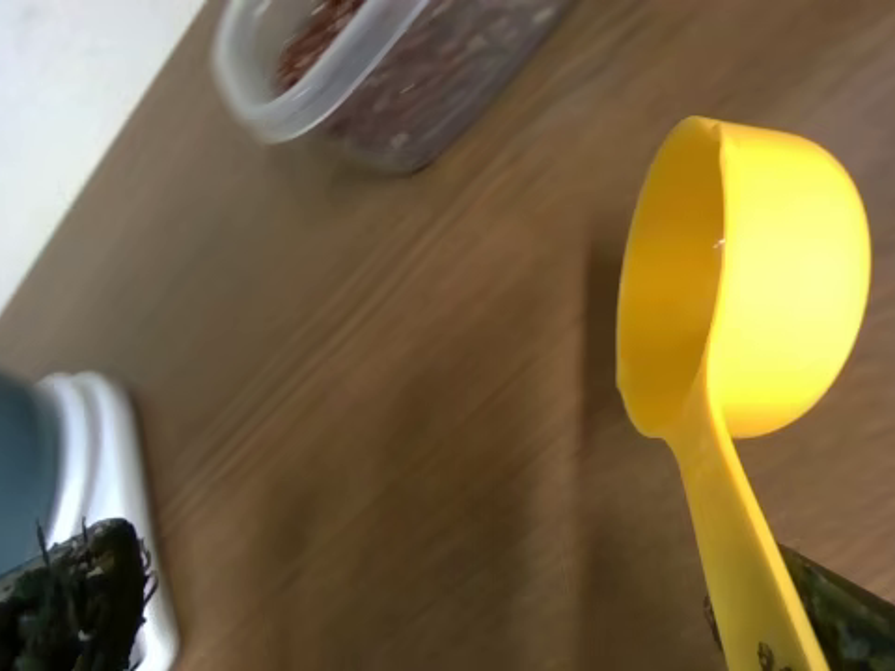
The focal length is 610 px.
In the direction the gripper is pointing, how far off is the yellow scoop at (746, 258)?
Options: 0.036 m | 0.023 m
0.036 m
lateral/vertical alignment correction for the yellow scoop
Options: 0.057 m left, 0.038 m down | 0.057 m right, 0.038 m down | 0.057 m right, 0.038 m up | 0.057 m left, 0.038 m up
0.057 m right, 0.038 m up
